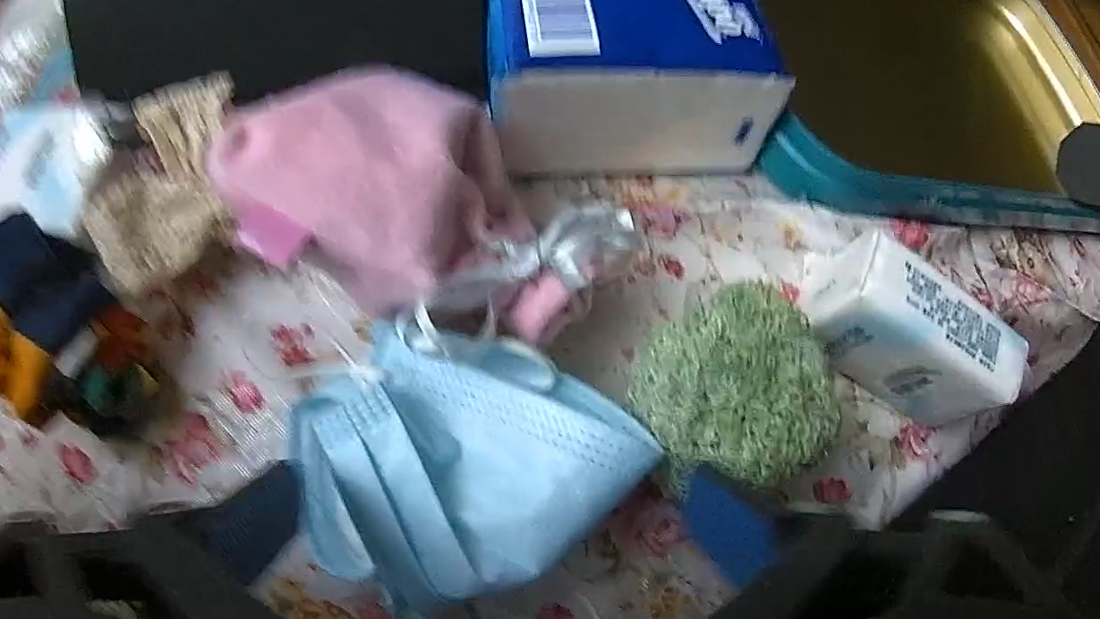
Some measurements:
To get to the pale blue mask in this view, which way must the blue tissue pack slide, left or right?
left
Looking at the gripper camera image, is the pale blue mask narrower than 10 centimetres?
yes
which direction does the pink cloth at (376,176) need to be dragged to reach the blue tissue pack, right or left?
right
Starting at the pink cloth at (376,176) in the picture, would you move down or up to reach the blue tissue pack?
up
